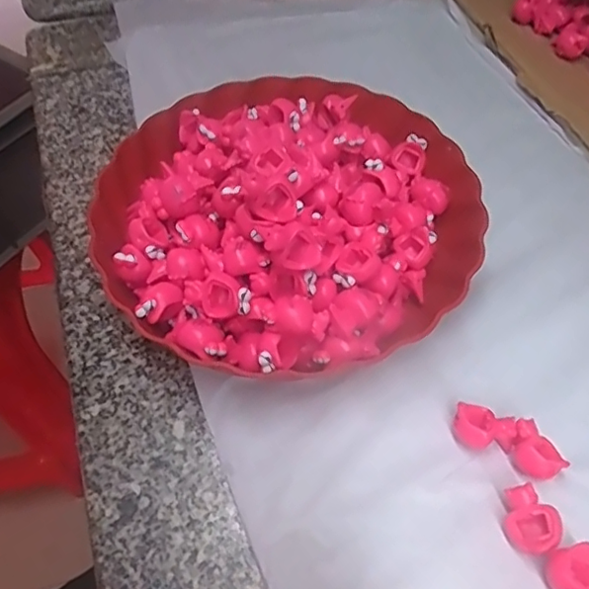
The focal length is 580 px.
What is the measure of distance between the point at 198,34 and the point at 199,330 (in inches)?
13.70

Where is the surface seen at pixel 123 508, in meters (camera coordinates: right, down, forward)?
(-0.093, 0.116, 0.316)

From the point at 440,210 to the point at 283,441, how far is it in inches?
7.24

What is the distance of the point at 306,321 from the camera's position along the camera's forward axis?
0.311 metres

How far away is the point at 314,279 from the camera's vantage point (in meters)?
0.325

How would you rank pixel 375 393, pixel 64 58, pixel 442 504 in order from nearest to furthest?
pixel 442 504
pixel 375 393
pixel 64 58

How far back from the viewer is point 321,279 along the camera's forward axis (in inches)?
13.07

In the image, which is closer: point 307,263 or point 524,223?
point 307,263

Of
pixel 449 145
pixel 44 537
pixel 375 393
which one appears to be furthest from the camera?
pixel 44 537

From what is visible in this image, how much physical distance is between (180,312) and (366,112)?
21.1 centimetres

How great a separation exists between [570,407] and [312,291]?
16.4 cm

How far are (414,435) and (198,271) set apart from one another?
0.507 ft

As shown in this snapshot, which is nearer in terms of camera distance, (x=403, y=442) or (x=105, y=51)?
(x=403, y=442)

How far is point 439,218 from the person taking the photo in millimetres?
400

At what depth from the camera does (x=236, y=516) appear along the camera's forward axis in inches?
12.36

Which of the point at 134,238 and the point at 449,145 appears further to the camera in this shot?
the point at 449,145

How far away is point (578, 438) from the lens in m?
0.324

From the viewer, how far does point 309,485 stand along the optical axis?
1.026ft

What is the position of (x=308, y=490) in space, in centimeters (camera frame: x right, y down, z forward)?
(0.8, 10.5, 31.1)

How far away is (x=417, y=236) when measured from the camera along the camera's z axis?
36.5 centimetres

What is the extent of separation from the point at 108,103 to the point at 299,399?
12.77 inches

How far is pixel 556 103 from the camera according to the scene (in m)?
0.493

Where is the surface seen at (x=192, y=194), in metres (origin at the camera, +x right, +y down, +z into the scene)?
(-0.062, -0.061, 0.353)
